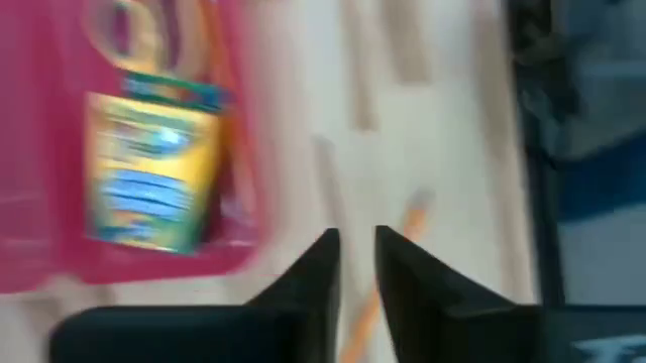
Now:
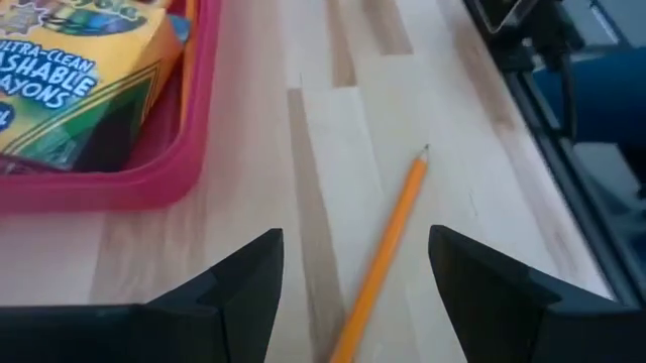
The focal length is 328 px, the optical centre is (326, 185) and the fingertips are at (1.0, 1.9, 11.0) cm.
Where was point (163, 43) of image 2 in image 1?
[217, 145]
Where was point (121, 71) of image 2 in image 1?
[204, 185]
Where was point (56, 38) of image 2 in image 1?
[155, 165]
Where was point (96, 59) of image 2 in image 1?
[187, 180]
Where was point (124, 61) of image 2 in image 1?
[203, 174]
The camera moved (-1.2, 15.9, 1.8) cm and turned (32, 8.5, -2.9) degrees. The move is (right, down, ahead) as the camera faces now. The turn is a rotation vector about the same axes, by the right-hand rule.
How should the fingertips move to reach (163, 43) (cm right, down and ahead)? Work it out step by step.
In image 1: (217, 145)
Lens distortion: small
Without the rotation = (217, 145) rotated by (-32, -8.5, 2.9) degrees = (143, 334)
Disparity in y = 334 − 43 = 291 px
Pixels from centre = 334 − 185 = 149 px
Depth = (focal length × move down − pixels from centre × move ahead) ÷ disparity = (328 × 15.9 − 149 × 1.8) ÷ 291 = (5215.2 − 268.2) ÷ 291 = 4947 ÷ 291 = 17.0 cm
Right of the camera ≈ -8.6 cm
Down from the camera ≈ -7.4 cm
From the fingertips = (right, down, depth) − fingertips = (-8.6, -7.4, 17.0) − (1.0, 1.9, 11.0) = (-9.6, -9.3, 6.0) cm
Would closing now pinch that exact spot? no
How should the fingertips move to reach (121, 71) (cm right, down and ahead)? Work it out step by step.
In image 1: (204, 185)
Lens distortion: small
Without the rotation = (204, 185) rotated by (-32, -8.5, 2.9) degrees = (110, 389)
Disparity in y = 389 − 71 = 318 px
Pixels from centre = 389 − 185 = 204 px
Depth = (focal length × move down − pixels from centre × move ahead) ÷ disparity = (328 × 15.9 − 204 × 1.8) ÷ 318 = (5215.2 − 367.2) ÷ 318 = 4848 ÷ 318 = 15.2 cm
Right of the camera ≈ -9.6 cm
Down from the camera ≈ -5.4 cm
From the fingertips = (right, down, depth) − fingertips = (-9.6, -5.4, 15.2) − (1.0, 1.9, 11.0) = (-10.6, -7.3, 4.2) cm
Would closing now pinch that exact spot? no
